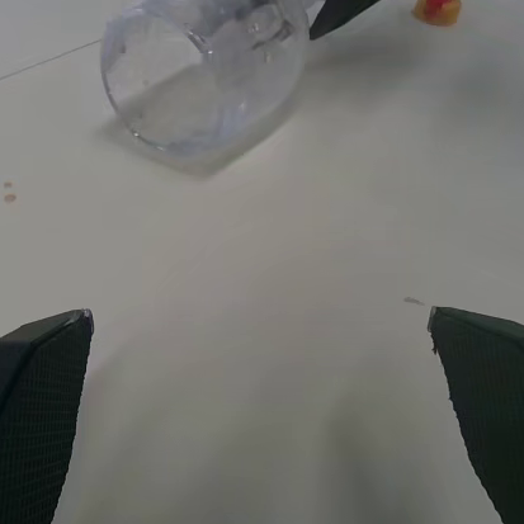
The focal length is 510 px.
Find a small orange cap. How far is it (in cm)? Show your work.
Location: (437, 5)
Edges: (418, 0), (460, 12)
Span in pixels = √((460 − 418)² + (12 − 0)²) = 44 px
True span ≈ 2.7 cm
Distance = focal length × true span ÷ span in pixels = 510 × 2.7 ÷ 44 = 31.3 cm
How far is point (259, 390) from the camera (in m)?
0.142
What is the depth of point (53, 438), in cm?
7.9
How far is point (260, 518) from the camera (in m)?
0.120
